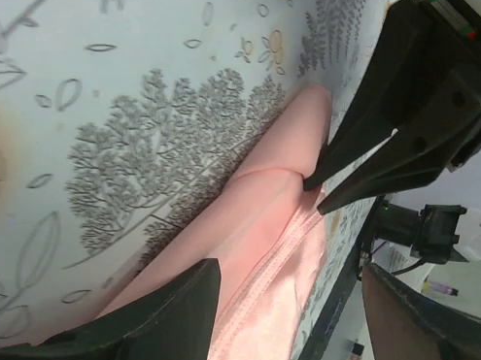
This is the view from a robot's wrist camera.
Input: Should the jaws be shifted right to match up with the cloth located at (264, 231)?
Output: No
Input: Along the direction of approach, how far does the cloth located at (264, 231) lie ahead of the tips?
Output: 4.1 cm
